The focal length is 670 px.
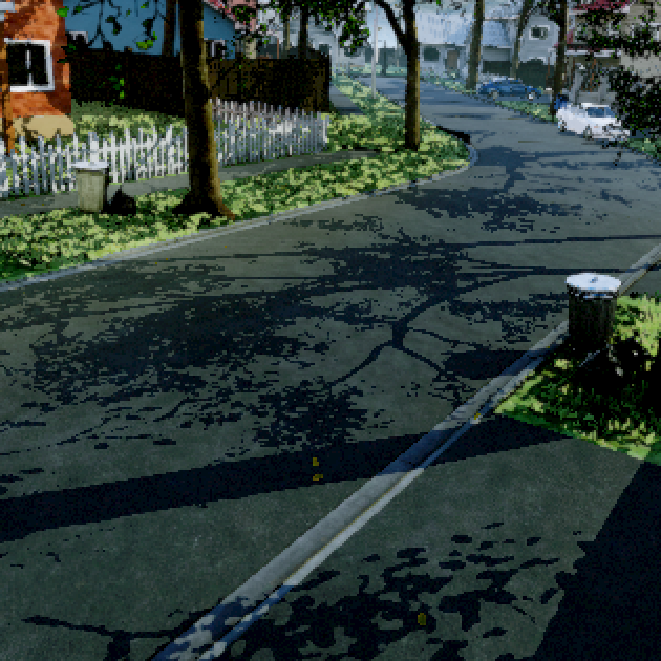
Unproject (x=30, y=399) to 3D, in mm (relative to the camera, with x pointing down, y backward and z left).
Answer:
(623, -7386, 2978)

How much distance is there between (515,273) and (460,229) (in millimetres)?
2673

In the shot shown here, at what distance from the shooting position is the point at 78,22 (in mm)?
34758

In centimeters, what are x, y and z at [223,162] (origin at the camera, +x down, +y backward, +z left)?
(-466, -1827, 285)

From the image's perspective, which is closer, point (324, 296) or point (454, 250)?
point (324, 296)

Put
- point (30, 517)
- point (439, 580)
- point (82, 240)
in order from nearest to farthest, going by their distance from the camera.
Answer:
point (439, 580), point (30, 517), point (82, 240)

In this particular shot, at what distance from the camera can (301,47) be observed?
1297 inches

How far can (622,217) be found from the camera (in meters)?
14.9

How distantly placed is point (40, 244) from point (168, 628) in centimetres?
862

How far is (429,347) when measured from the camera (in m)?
8.57

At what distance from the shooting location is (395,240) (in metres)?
12.8

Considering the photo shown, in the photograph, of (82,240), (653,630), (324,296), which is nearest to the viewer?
(653,630)

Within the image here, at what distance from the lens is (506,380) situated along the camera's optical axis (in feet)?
25.7

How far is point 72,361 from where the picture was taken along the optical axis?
26.7ft

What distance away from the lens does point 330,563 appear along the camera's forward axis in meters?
5.31

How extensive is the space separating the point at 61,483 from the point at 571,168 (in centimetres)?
1861

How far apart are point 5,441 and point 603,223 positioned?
12331mm

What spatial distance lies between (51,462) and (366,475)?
108 inches

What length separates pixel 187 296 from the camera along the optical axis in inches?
393

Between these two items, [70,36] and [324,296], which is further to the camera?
[70,36]

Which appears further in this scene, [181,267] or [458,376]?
[181,267]

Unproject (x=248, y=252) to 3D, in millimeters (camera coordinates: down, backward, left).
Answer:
(-1420, -11870, 1373)

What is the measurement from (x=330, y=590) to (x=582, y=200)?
552 inches
